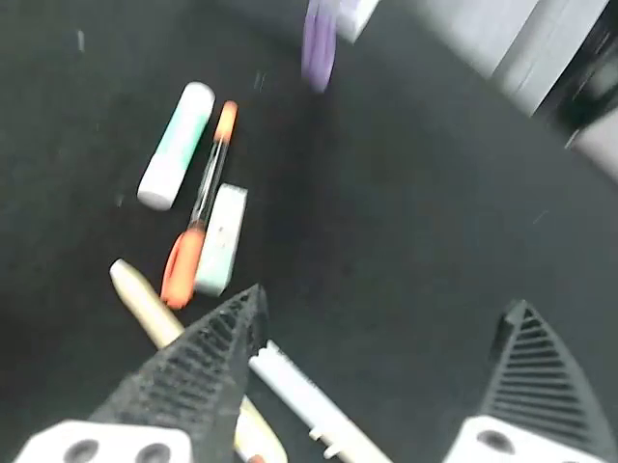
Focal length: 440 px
### Checking: how far is the white pen @ (310, 395) from my camera right now?
A) 9 inches B) 3 inches C) 17 inches D) 5 inches
A) 9 inches

### i need the depth for pixel (476, 82)
A) 29 inches B) 15 inches
B) 15 inches

### Distance of pixel (302, 414) from the lens?
A) 9 inches B) 16 inches
A) 9 inches

